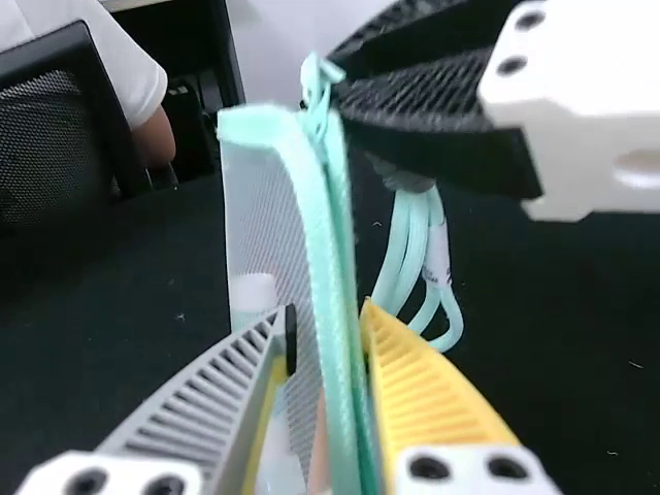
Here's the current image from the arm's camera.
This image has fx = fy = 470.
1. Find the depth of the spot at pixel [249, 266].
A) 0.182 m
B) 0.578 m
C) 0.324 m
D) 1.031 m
A) 0.182 m
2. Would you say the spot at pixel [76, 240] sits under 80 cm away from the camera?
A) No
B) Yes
B) Yes
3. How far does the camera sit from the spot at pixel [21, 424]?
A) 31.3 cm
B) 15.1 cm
A) 31.3 cm
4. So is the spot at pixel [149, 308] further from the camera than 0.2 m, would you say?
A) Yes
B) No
A) Yes
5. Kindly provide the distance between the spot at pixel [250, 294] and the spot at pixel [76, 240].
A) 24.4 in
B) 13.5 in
B) 13.5 in
